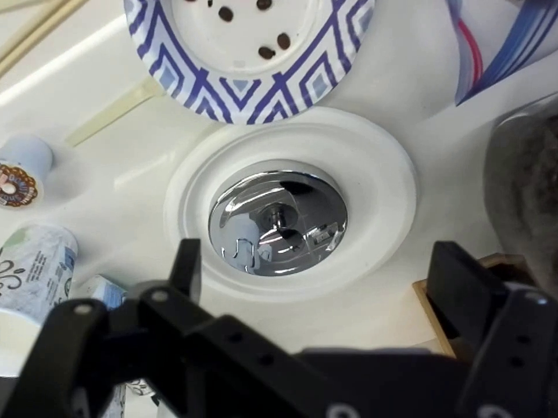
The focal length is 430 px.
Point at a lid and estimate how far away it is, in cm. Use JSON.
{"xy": [278, 213], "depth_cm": 39.3}
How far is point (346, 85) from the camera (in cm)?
32.4
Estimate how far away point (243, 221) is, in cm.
40.2
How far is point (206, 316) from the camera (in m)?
0.102
